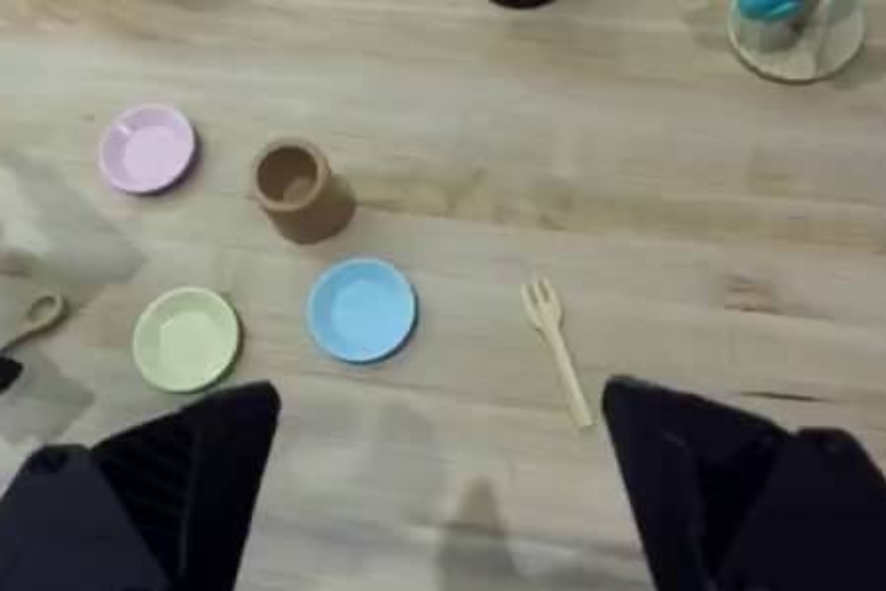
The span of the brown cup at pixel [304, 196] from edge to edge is 5.4 cm.
